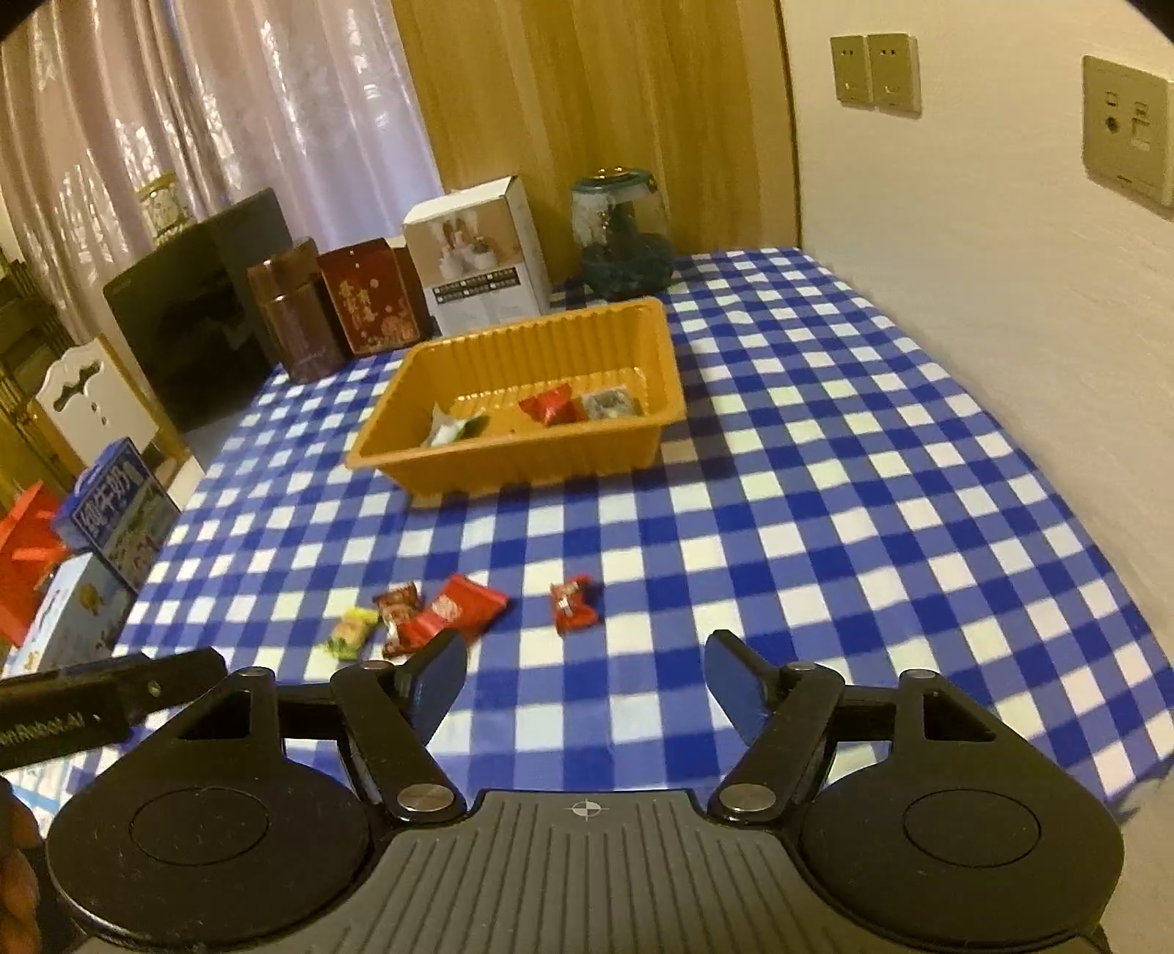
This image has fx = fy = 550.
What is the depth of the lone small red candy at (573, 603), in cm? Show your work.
Actual span ≈ 3.1 cm
Opposite edges: (569, 581), (578, 630)
Span in pixels = √((578 − 569)² + (630 − 581)²) = 50 px
Depth = focal length × actual span ÷ span in pixels = 550 × 3.1 ÷ 50 = 34.1 cm
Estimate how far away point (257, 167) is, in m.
1.204
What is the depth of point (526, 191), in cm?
66.3
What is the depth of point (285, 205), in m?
1.305
